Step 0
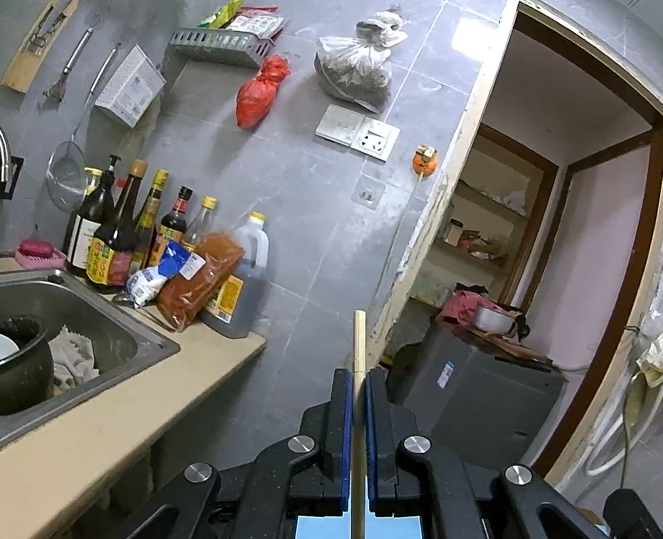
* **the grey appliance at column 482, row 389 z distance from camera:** 1.039 meters
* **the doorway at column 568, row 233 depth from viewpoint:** 1.493 meters
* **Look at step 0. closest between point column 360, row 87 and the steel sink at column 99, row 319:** The steel sink at column 99, row 319
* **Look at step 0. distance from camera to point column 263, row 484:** 0.062 meters
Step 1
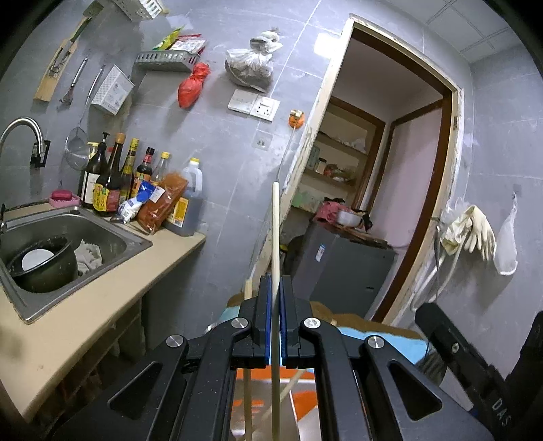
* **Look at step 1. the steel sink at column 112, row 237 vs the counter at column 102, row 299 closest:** The counter
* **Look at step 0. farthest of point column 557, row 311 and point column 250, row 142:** Point column 557, row 311
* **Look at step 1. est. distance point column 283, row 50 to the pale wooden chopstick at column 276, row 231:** 0.851 meters
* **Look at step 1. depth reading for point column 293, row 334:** 0.076 meters
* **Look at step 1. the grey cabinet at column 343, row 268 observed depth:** 1.169 meters
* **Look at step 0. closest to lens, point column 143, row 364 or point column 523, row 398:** Point column 143, row 364
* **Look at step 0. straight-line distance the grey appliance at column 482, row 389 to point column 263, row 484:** 1.186 meters
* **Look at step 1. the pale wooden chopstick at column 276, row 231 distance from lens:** 0.137 meters
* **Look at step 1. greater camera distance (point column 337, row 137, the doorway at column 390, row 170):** Point column 337, row 137
